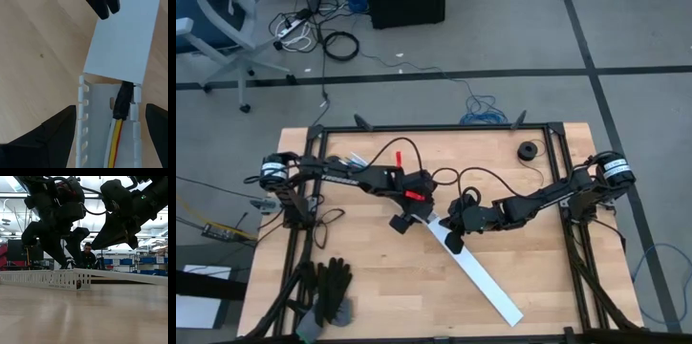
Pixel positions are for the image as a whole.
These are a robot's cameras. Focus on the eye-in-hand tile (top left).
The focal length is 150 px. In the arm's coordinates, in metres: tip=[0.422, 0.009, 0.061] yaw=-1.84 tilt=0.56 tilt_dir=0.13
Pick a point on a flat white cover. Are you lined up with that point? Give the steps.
Flat white cover: pixel (125, 42)
Where the gripper would land: (115, 111)
Error right in the picture ≈ 0.012 m
Error up in the picture ≈ 0.057 m
Picture right, in the arm's axes = (cos(yaw), sin(yaw)) = (cos(-1.84), sin(-1.84)) = (-0.266, -0.964)
Picture up, in the arm's axes = (-sin(yaw), cos(yaw)) = (0.964, -0.266)
Move = error right × picture right + error up × picture up = 0.012 × (-0.266, -0.964) + 0.057 × (0.964, -0.266) = (0.052, -0.027) m
Goal = tip + move = (0.422, 0.009) + (0.052, -0.027) = (0.474, -0.018) m
Distance to move = √(0.052² + (-0.027)²) = 0.059 m
Lined up (within 0.02 m)? 0.059 ≥ 0.02, so no
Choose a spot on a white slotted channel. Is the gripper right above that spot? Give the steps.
White slotted channel: pixel (107, 122)
Where the gripper would land: (115, 111)
Error right in the picture ≈ -0.012 m
Error up in the picture ≈ -0.010 m
Picture right, in the arm's axes = (cos(yaw), sin(yaw)) = (cos(-1.84), sin(-1.84)) = (-0.266, -0.964)
Picture up, in the arm's axes = (-sin(yaw), cos(yaw)) = (0.964, -0.266)
Move = error right × picture right + error up × picture up = -0.012 × (-0.266, -0.964) + (-0.010) × (0.964, -0.266) = (-0.006, 0.014) m
Goal = tip + move = (0.422, 0.009) + (-0.006, 0.014) = (0.416, 0.023) m
Distance to move = √((-0.006)² + 0.014²) = 0.015 m
Lined up (within 0.02 m)? 0.015 < 0.02, so yes
